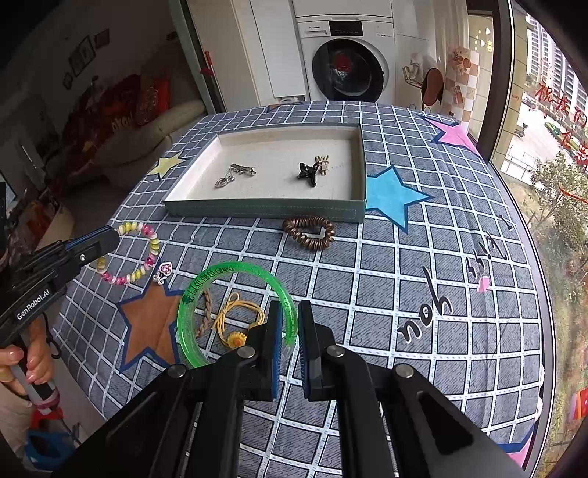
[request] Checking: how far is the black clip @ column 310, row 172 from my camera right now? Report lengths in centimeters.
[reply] 30.2 centimeters
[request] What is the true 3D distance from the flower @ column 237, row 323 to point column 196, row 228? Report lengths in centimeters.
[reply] 16.0 centimeters
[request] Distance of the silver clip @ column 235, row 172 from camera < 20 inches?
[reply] yes
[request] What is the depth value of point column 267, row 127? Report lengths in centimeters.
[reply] 38.9 centimeters
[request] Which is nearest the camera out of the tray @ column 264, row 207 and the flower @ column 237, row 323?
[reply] the flower
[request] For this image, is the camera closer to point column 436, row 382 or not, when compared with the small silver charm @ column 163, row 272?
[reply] yes
